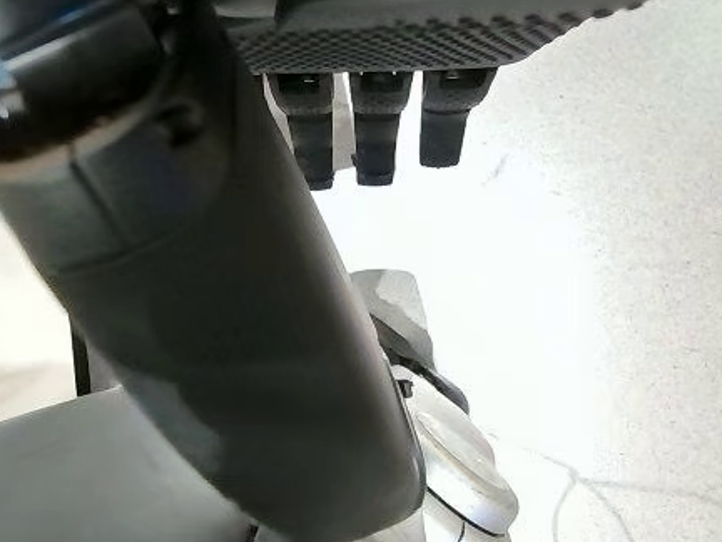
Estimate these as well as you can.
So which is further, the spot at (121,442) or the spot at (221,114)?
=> the spot at (121,442)
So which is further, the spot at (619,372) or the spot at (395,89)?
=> the spot at (619,372)
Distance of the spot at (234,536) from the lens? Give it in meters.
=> 0.089 meters
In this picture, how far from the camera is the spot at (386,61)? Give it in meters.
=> 0.088 meters
